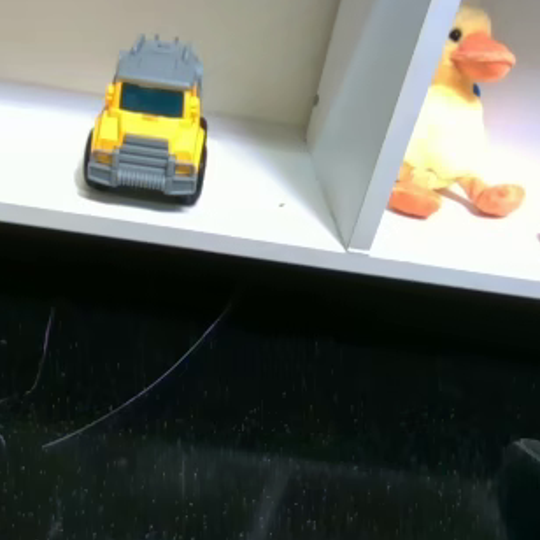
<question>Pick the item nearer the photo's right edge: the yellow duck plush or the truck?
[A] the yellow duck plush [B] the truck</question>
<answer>A</answer>
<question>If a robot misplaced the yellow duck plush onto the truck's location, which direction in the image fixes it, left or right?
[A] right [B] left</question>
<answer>A</answer>
